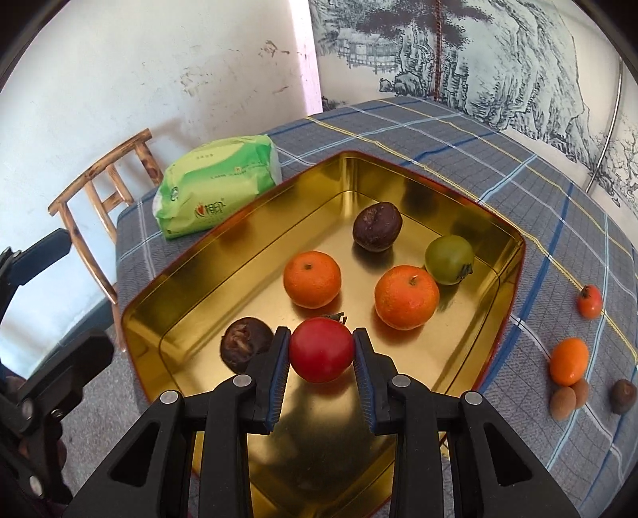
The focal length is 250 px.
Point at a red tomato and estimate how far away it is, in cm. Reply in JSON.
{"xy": [321, 349], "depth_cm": 10.2}
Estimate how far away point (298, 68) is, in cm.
75.2
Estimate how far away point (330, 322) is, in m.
0.11
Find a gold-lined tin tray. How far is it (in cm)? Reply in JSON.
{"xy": [459, 207], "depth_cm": 16.7}
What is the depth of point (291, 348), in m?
0.11
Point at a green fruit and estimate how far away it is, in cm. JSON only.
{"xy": [449, 259], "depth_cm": 14.9}
